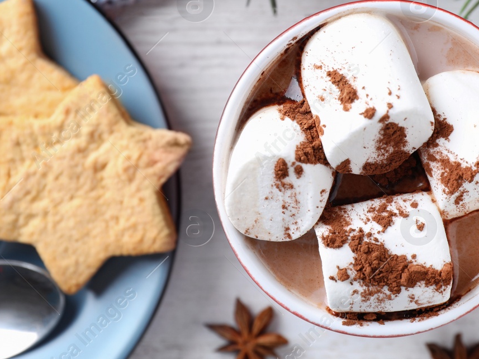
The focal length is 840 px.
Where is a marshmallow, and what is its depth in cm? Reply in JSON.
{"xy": [364, 93], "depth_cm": 19.4}
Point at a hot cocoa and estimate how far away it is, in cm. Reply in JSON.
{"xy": [380, 168], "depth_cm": 20.0}
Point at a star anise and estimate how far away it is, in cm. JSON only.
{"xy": [249, 340], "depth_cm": 27.3}
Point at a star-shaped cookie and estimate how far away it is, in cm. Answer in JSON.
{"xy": [82, 184], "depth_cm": 25.1}
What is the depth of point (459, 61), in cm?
21.2
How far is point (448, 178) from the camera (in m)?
0.20
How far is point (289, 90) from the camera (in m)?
0.21
